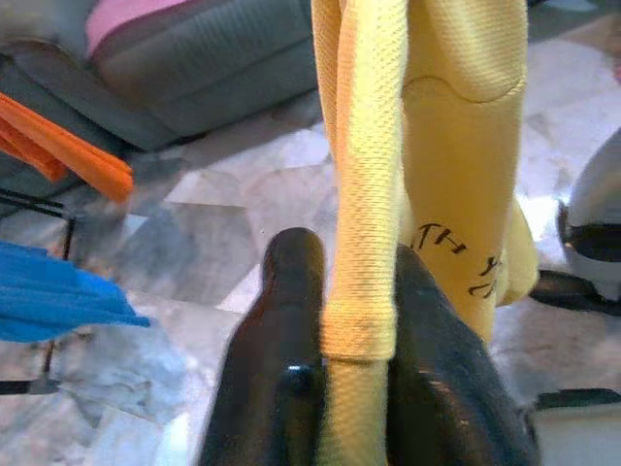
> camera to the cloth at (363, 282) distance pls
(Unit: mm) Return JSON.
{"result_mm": 59}
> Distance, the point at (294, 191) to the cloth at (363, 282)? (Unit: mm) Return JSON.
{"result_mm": 1015}
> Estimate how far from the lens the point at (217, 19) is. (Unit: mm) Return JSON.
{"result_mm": 908}
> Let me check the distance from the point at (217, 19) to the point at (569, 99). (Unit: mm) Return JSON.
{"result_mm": 871}
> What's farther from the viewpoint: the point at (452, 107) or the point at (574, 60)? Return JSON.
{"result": "point at (574, 60)"}
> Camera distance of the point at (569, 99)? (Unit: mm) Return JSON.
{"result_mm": 953}
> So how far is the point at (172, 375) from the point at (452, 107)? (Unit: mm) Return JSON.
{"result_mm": 1024}
